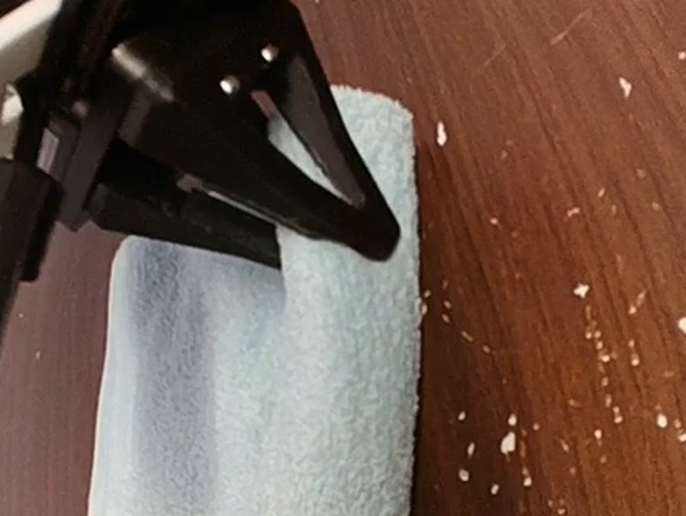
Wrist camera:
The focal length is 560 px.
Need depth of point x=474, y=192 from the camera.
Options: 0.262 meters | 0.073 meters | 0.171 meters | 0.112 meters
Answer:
0.171 meters
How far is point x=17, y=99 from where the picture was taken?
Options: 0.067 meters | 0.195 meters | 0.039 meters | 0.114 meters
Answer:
0.114 meters
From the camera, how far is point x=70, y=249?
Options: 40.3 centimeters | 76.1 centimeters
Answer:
40.3 centimeters
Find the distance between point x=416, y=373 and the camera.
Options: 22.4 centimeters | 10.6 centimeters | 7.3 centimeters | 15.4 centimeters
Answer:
15.4 centimeters
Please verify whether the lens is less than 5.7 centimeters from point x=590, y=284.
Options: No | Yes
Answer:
No
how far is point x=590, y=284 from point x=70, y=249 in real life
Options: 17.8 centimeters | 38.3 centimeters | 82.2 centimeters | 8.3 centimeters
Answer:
38.3 centimeters
